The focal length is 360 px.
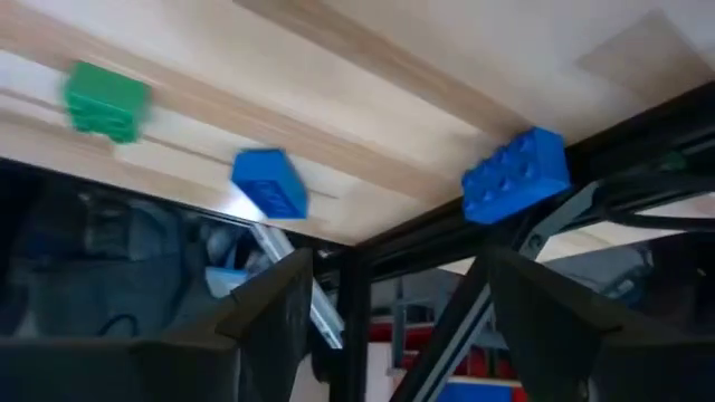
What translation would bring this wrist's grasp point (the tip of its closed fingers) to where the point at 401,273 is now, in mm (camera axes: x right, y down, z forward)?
(30, 53, 260)

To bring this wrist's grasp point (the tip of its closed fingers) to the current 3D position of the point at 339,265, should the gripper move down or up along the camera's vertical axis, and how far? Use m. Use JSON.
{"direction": "down", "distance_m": 0.053}

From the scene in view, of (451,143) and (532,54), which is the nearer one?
(532,54)

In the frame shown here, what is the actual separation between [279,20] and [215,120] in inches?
3.48

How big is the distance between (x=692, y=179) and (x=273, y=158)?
0.241 m

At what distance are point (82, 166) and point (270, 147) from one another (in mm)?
161

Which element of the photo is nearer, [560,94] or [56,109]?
[560,94]

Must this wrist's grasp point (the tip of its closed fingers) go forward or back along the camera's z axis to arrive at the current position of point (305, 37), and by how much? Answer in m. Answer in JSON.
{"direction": "forward", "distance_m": 0.048}

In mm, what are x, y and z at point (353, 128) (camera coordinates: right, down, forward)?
(-5, -44, 216)

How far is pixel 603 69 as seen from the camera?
0.164 m

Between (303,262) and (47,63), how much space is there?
0.186 meters

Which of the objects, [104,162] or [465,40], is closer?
[465,40]

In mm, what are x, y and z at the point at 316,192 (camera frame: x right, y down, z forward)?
(-37, -9, 298)

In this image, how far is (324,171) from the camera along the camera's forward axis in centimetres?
26.5

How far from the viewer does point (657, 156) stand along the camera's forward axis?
18.4 centimetres

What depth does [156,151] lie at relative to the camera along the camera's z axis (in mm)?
251

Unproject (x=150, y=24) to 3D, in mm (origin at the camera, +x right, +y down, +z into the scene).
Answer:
(-91, -77, 154)

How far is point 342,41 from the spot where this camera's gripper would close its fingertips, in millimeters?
104

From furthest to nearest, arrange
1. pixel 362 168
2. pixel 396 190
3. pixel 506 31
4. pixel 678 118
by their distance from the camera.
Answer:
1. pixel 396 190
2. pixel 362 168
3. pixel 678 118
4. pixel 506 31

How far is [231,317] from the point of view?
2.60 inches

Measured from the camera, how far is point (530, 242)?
224 mm

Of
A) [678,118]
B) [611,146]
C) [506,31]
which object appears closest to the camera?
[506,31]

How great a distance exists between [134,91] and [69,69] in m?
0.033

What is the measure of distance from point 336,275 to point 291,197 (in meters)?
0.185

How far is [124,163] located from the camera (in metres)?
0.269

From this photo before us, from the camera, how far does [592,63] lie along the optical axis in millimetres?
161

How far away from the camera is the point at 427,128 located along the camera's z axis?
21.2 cm
